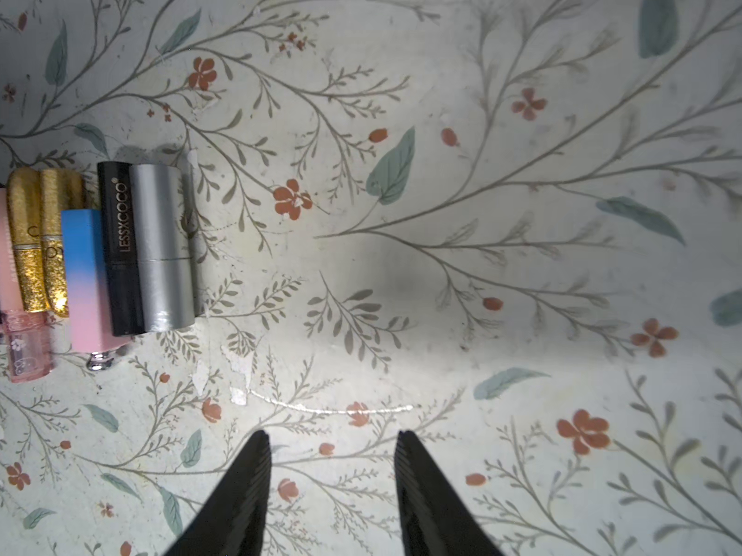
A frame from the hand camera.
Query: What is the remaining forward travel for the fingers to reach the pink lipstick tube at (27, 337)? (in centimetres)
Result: about 8.1 centimetres
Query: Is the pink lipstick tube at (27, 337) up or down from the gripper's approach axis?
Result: down
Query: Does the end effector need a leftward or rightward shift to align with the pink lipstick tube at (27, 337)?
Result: left
